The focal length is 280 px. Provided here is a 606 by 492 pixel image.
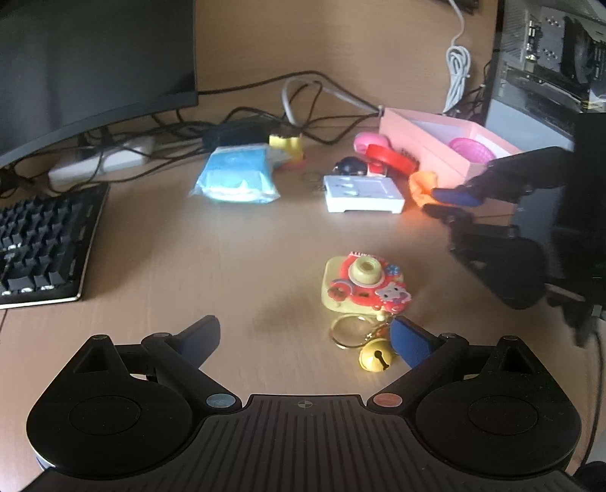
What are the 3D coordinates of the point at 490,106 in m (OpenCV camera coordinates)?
(0.373, -0.287, 0.415)

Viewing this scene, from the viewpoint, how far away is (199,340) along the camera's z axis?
109mm

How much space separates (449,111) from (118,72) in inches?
22.63

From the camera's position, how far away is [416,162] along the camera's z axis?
1.075 feet

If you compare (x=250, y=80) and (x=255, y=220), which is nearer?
(x=255, y=220)

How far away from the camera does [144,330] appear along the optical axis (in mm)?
160

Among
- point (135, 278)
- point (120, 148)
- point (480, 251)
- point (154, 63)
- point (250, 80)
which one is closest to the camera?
point (480, 251)

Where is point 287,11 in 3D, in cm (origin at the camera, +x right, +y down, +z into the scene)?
(-2.4, -37.1, 31.9)

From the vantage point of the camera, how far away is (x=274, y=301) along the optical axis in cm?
18.8

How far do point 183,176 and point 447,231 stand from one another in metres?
0.306

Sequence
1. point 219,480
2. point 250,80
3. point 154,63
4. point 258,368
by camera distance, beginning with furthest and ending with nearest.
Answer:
1. point 250,80
2. point 154,63
3. point 258,368
4. point 219,480

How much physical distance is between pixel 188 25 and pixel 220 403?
0.329 m

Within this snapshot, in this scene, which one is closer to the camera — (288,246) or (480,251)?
(480,251)

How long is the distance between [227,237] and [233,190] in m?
0.042

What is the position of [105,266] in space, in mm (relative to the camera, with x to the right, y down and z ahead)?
(-169, 14, 199)

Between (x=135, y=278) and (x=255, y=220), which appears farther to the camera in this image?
(x=255, y=220)

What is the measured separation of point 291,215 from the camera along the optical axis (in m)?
0.261

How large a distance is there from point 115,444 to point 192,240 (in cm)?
20.7

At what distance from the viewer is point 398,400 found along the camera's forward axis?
60 millimetres

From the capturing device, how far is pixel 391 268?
7.42 inches

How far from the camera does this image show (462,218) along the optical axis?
0.201m

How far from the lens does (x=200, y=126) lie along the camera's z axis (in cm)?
37.0

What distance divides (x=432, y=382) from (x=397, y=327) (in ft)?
0.191
